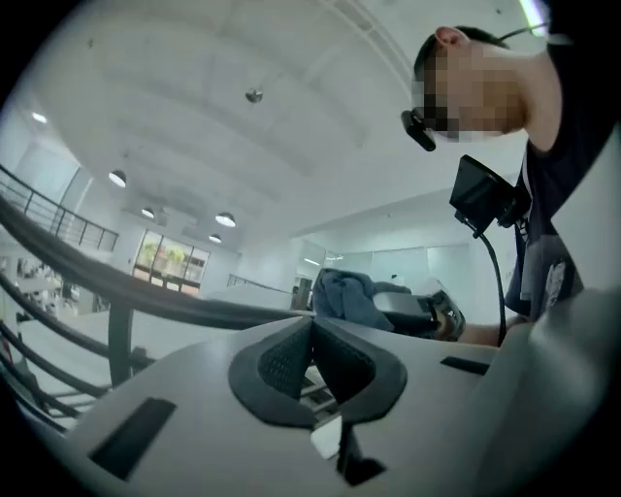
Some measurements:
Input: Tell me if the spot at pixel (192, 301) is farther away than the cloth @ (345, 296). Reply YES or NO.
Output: YES.
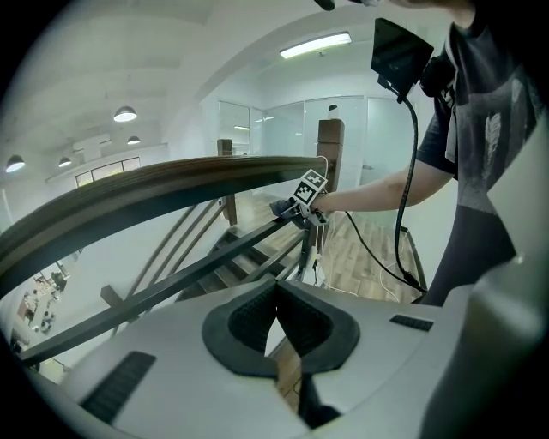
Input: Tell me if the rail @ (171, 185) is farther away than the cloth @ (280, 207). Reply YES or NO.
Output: NO.
